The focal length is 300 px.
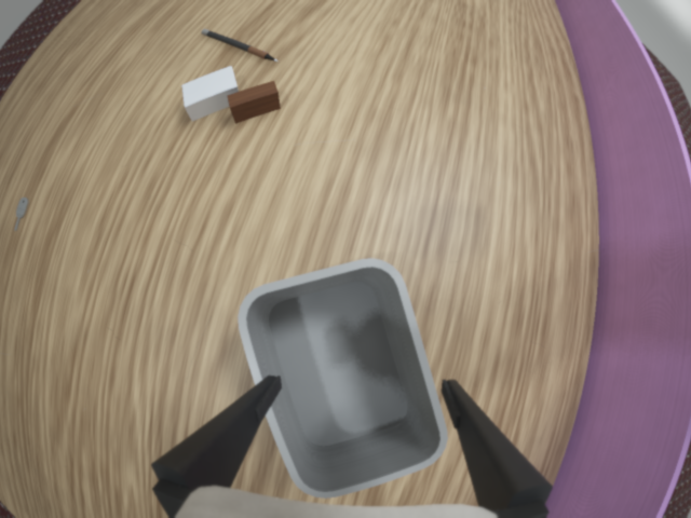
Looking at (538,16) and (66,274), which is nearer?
(66,274)

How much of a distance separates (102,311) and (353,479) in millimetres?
274

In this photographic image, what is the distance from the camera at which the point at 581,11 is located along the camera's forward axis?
348 mm

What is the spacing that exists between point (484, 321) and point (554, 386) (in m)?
0.125

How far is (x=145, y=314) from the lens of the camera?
238 millimetres

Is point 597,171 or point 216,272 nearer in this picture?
point 216,272

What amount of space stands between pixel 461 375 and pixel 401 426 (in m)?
0.074

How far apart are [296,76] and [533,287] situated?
351 mm

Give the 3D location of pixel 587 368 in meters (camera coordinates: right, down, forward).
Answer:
(0.290, 0.136, 0.265)

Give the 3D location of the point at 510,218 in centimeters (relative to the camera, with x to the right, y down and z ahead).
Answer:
(17.4, -4.4, 28.5)

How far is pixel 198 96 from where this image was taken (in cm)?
25.5

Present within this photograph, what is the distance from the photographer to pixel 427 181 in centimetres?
28.4

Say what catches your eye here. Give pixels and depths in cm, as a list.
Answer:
- bin [344,377]: 24.0 cm
- block [254,101]: 26.1 cm
- pen [238,44]: 29.6 cm

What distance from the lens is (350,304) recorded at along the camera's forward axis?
0.828 feet

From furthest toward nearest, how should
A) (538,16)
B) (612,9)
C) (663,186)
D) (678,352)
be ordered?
(538,16)
(612,9)
(663,186)
(678,352)

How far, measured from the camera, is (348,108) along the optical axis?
0.294 m

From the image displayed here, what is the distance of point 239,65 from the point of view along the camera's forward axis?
29.7cm

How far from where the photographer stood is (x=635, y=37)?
0.711 ft
